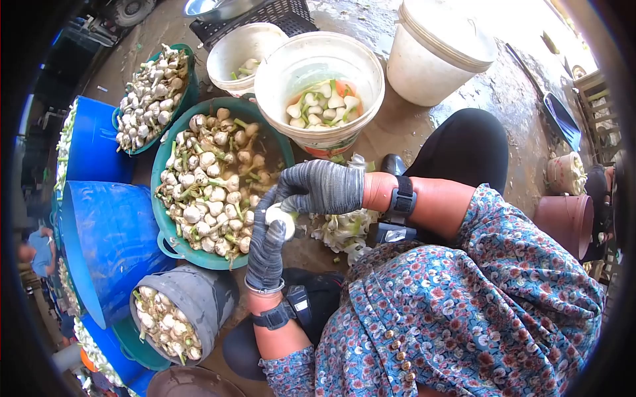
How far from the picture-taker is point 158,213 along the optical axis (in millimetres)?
557

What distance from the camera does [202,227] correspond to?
0.54 meters

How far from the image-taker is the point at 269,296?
0.28 metres

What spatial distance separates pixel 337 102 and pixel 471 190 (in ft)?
1.57

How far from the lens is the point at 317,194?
0.27 metres

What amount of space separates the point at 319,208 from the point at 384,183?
0.308 feet

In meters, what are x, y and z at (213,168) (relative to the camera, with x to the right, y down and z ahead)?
(-0.322, -0.104, 0.557)

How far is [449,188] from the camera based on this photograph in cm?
24.8

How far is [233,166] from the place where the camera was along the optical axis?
0.58m

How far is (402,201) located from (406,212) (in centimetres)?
1.8

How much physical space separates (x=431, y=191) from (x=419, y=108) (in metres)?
0.57

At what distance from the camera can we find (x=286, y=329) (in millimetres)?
294

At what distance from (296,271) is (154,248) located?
0.58 meters

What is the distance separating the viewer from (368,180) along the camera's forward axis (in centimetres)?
26.6

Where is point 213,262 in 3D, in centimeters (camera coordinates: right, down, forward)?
(-32.4, 18.5, 54.3)

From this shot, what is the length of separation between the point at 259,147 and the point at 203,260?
0.39 metres

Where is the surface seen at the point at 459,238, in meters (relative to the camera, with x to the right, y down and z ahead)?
(0.209, 0.053, 0.247)

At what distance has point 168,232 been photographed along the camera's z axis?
560 millimetres
